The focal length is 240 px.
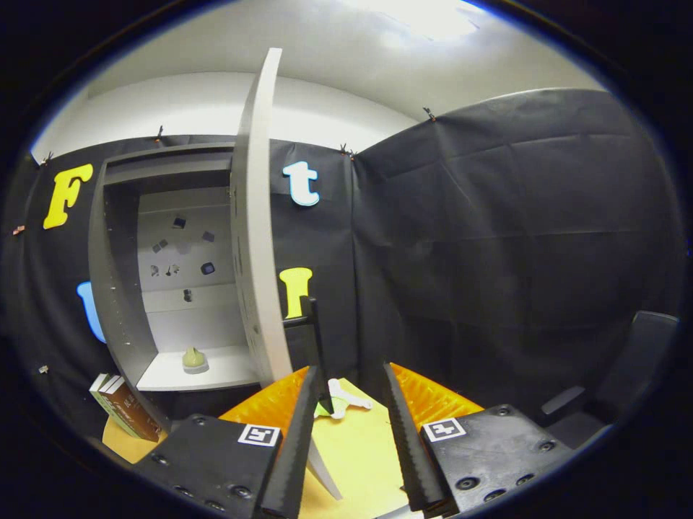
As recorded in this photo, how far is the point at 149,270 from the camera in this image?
56.3 cm

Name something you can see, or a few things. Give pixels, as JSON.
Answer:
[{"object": "dark chair", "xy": [630, 360]}, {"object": "cabinet", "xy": [114, 288]}, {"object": "dark handle", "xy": [312, 319]}]

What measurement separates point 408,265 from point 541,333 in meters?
0.703

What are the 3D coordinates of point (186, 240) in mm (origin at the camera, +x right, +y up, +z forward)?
(-511, 76, 634)

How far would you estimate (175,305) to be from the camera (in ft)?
1.949

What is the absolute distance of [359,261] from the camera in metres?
1.326

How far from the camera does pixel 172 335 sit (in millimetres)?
576

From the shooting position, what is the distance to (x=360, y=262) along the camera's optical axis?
1326 mm

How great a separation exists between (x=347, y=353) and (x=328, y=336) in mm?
194

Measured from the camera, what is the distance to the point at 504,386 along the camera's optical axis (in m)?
0.647

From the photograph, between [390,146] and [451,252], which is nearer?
[451,252]

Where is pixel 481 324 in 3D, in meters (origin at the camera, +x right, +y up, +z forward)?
(0.527, -0.288, 0.787)

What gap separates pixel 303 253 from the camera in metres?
1.186

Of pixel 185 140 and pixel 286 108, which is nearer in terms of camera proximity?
pixel 185 140

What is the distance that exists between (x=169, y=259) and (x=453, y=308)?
3.550 feet

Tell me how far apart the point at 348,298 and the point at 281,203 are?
69.0cm

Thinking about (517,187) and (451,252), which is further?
(451,252)

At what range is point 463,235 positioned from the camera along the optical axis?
0.848 m
